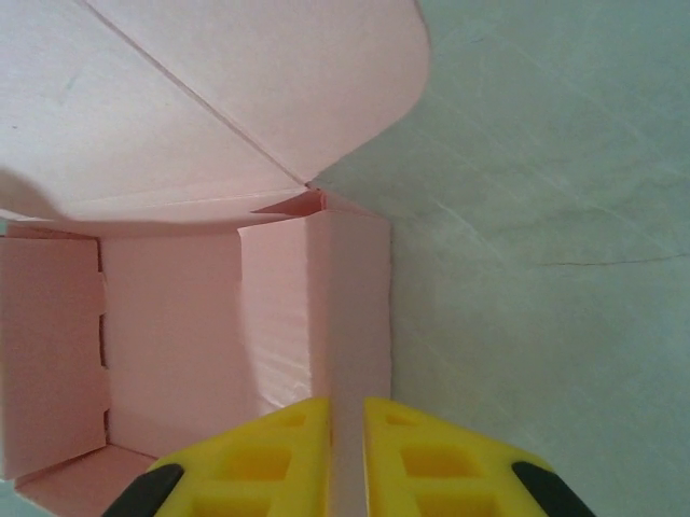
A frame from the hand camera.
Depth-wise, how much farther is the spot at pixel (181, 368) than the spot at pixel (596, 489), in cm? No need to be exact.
Approximately 7cm.
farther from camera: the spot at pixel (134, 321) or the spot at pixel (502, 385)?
The spot at pixel (134, 321) is deeper.
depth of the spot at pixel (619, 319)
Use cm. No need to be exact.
About 10cm.
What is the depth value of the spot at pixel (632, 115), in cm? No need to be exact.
I'd estimate 10cm.
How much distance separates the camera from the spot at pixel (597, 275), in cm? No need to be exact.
The camera is 11cm from the spot at pixel (597, 275).
